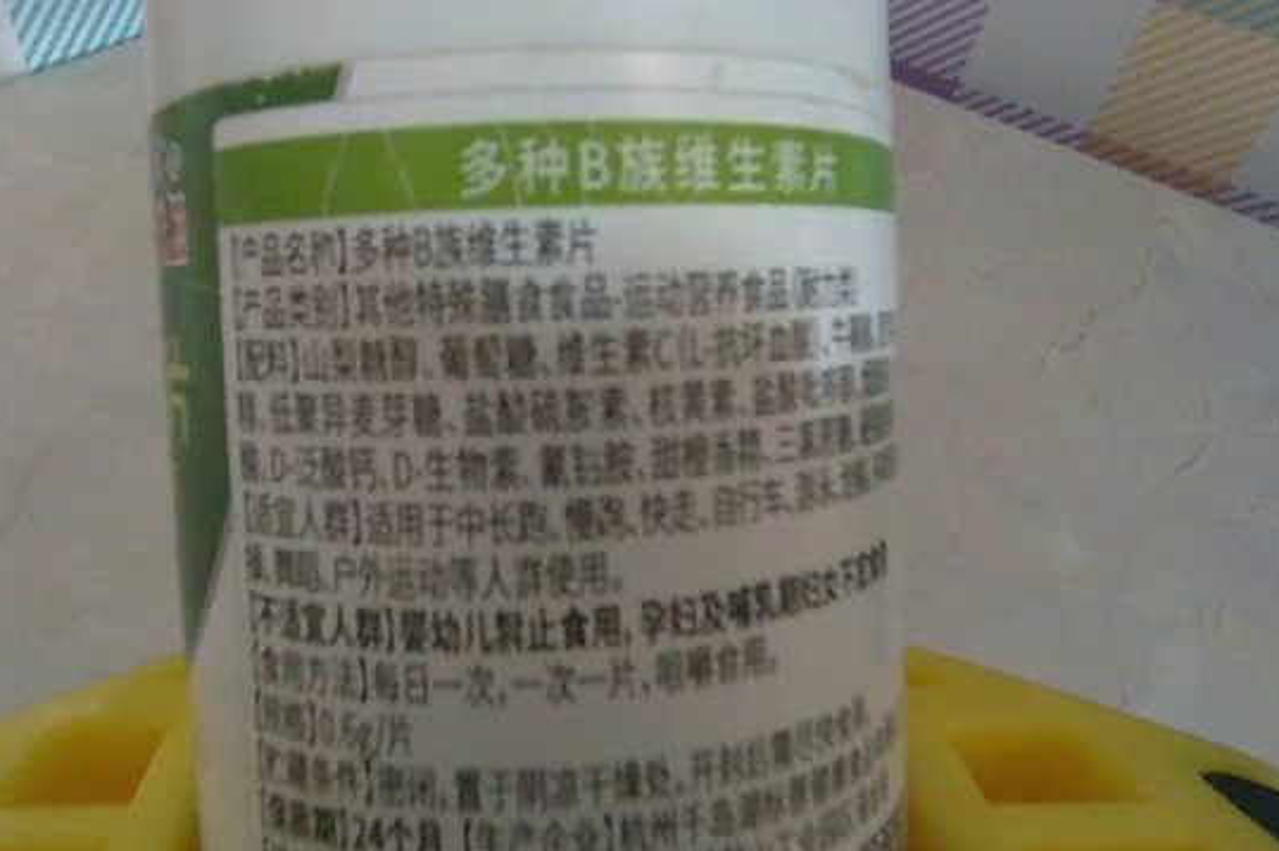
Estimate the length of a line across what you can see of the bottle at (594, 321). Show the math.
Actual size ≈ 4.4 cm
Edge pixels: (166, 330), (895, 316)
Apparent size = √((895 - 166)² + (330 - 316)²) = 729 px
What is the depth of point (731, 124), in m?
0.05
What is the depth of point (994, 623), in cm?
31.1
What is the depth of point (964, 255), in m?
0.47
